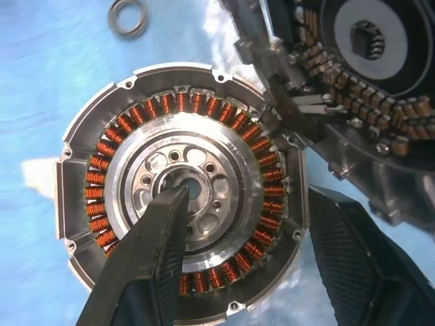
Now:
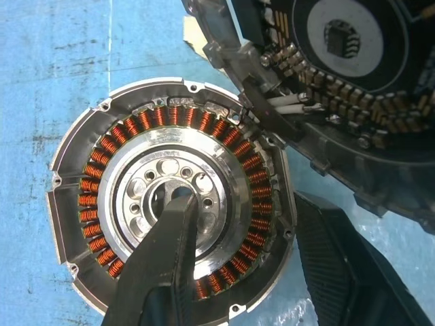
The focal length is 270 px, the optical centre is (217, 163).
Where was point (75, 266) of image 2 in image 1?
moved
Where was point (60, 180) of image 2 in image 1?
moved
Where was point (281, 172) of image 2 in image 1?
moved
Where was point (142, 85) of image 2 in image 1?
moved
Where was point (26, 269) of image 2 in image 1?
out of view
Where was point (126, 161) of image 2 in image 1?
moved
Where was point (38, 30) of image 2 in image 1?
out of view
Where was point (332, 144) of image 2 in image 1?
on the gripper
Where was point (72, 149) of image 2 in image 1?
moved
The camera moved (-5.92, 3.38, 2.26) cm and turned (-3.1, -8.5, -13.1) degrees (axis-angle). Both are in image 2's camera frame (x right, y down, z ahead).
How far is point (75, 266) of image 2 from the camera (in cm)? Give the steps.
In image 1: it moved, so can't triangulate
Depth by eye: about 11.8 cm
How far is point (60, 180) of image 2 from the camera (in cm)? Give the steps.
In image 1: it moved, so can't triangulate
Depth by eye: about 11.6 cm
